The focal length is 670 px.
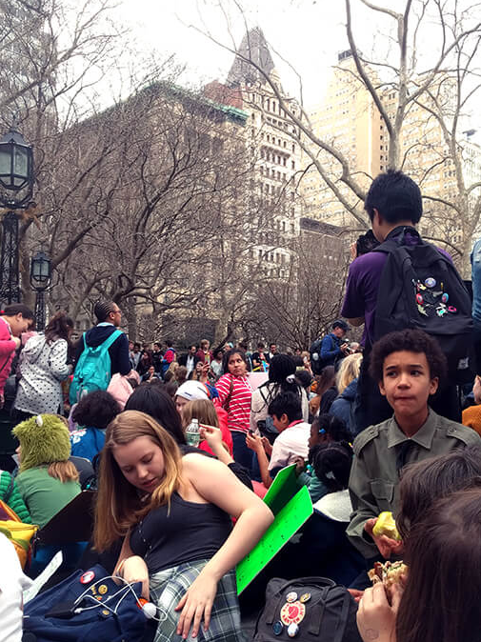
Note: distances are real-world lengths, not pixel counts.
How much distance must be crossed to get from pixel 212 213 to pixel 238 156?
6.24 ft

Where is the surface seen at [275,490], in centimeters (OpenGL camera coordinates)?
(18, -84, -335)

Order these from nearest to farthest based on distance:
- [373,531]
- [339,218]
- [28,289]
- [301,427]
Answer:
[373,531]
[301,427]
[28,289]
[339,218]

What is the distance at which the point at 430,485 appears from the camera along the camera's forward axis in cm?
188

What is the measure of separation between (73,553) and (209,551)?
1257 mm

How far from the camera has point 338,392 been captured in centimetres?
689

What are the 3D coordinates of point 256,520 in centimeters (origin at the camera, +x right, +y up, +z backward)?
(7, -85, -286)

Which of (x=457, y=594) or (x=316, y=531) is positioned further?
(x=316, y=531)

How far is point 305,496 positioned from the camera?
3032mm

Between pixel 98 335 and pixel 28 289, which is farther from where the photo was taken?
pixel 28 289

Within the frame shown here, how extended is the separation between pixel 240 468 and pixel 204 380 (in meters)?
8.45

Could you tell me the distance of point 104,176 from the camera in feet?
50.6

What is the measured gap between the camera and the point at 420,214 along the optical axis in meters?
3.71

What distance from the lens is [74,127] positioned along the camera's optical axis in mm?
15241

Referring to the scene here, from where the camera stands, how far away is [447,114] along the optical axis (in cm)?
1748

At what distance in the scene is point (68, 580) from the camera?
115 inches

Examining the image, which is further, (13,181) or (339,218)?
(339,218)

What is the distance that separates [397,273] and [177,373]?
898 cm

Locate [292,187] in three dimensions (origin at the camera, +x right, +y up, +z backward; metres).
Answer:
(1.74, 4.43, -22.20)

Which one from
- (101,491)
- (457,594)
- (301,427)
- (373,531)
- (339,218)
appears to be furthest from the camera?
(339,218)

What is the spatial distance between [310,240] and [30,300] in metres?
23.1

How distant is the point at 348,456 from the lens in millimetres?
3755

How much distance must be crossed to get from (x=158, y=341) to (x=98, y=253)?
9.87m
